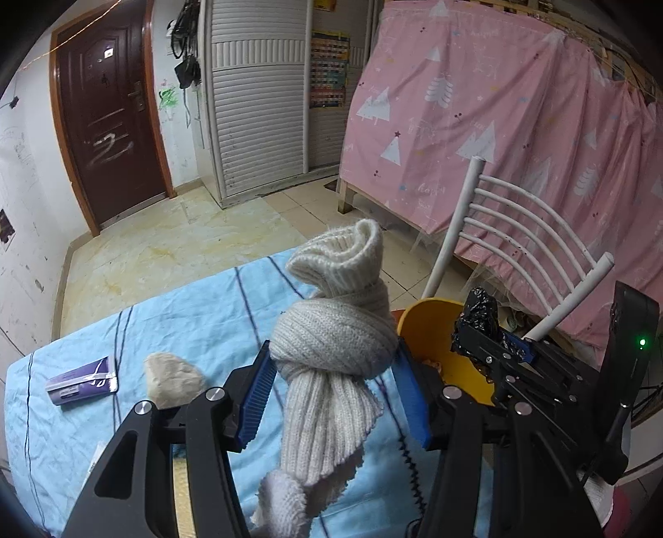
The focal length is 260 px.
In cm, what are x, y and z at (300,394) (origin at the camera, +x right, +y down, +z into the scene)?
(-1.2, 4.0, 8.3)

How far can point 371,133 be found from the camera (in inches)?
48.64

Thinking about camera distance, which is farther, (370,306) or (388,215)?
(388,215)

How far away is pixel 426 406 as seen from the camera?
69 mm

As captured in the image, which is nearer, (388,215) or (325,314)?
(325,314)

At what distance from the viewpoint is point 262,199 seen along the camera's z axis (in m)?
1.844

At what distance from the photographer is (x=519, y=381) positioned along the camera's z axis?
0.115 meters

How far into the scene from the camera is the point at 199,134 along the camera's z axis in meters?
1.452

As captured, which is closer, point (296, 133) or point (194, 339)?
point (194, 339)

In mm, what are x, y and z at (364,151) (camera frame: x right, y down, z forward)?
(180, -756, 1326)

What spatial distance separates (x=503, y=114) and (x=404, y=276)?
1.002 metres

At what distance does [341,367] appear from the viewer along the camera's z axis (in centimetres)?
9.0

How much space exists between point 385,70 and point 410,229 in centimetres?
97.1

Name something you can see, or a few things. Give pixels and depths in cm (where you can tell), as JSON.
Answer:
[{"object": "blue sheet", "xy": [174, 315], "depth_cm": 23.2}, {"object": "purple packet", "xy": [82, 381]}, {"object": "crumpled black bag", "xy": [481, 308], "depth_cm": 18.2}, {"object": "knotted white knit", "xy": [332, 344], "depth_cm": 9.0}, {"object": "white chair", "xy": [453, 231], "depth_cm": 52.5}, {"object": "yellow bin", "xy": [439, 344], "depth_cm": 49.3}]

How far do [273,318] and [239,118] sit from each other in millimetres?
1670

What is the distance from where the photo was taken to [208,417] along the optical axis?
0.060 metres

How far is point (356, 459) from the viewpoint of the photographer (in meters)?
0.072

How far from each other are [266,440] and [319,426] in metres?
0.128
